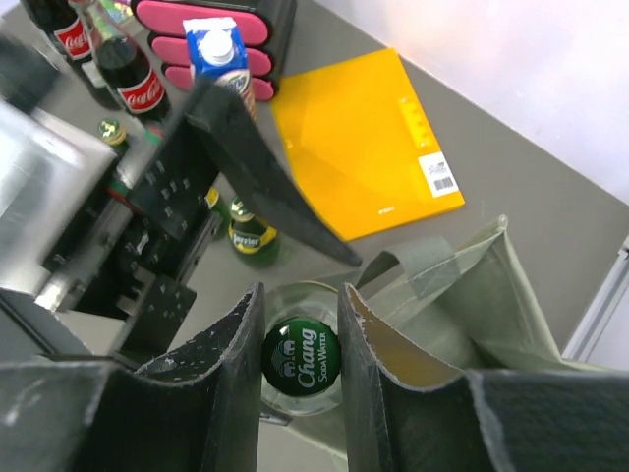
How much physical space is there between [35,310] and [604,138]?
87.5cm

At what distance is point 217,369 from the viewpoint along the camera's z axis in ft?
0.233

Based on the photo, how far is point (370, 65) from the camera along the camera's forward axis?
2.222 ft

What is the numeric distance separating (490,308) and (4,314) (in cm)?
64.4

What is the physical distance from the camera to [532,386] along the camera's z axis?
0.033m

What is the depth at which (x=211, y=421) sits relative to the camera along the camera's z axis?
0.051 meters

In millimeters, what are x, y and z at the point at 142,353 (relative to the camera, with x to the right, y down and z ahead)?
(-84, 56, 186)

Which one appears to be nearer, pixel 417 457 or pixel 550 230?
pixel 417 457

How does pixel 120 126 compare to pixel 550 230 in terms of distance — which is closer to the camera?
pixel 120 126

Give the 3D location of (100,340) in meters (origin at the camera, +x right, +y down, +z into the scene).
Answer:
(-0.303, 0.144, 0.541)

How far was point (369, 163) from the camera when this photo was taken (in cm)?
62.3

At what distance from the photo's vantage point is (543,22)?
50.0 centimetres

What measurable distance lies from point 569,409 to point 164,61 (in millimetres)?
702

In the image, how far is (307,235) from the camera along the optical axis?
0.692 ft

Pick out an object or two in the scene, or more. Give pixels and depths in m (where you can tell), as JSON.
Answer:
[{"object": "clear glass soda-water bottle", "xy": [296, 306]}, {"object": "olive-green canvas bag", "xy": [491, 296], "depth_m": 0.354}]

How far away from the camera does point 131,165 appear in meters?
0.145

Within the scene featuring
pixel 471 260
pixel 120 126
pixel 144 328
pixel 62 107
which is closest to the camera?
pixel 144 328

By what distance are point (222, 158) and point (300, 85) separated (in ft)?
1.808
